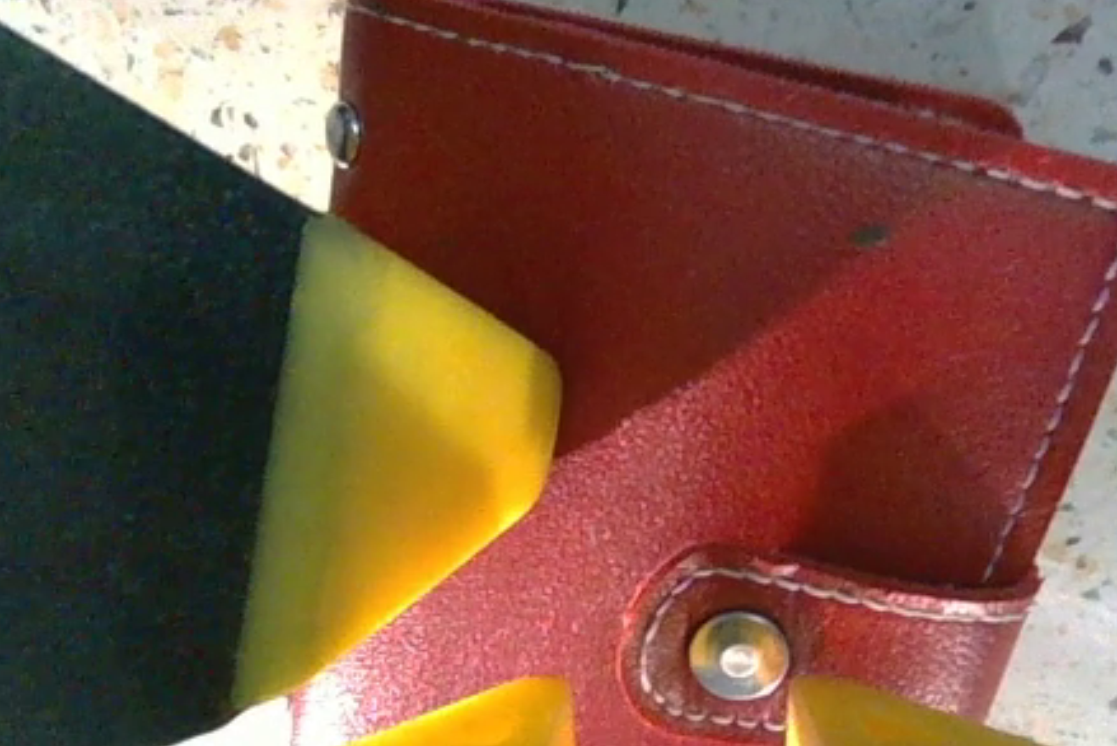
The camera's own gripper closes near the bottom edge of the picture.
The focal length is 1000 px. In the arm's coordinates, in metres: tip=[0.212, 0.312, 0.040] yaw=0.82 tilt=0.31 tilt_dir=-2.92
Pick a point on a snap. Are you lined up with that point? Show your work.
Snap: at (736, 658)
Where the gripper would land: (703, 671)
Gap right in the image ~ 0.004 m
Gap up in the image ~ 0.002 m
Image right, in the arm's axes = (cos(yaw), sin(yaw)) = (cos(0.82), sin(0.82)) = (0.682, 0.731)
Image up, in the arm's axes = (-sin(yaw), cos(yaw)) = (-0.731, 0.682)
Move = gap right * image right + gap up * image up = 0.004 * (0.682, 0.731) + 0.002 * (-0.731, 0.682) = (0.001, 0.004) m
Goal = tip + move = (0.212, 0.312) + (0.001, 0.004) = (0.213, 0.316) m
Length of the move = sqrt(0.001**2 + 0.004**2) = 0.004 m
Lined up (within 0.02 m)? 0.004 < 0.02, so yes
